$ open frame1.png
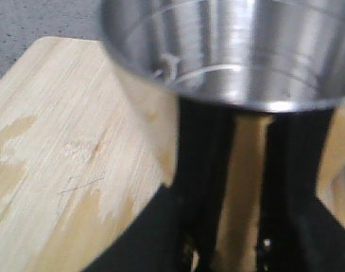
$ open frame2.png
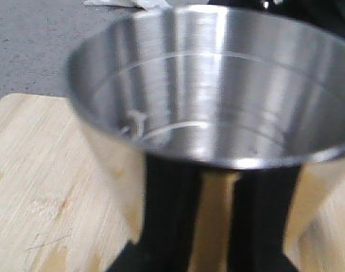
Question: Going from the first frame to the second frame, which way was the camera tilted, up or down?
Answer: Up.

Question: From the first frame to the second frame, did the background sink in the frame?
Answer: Yes.

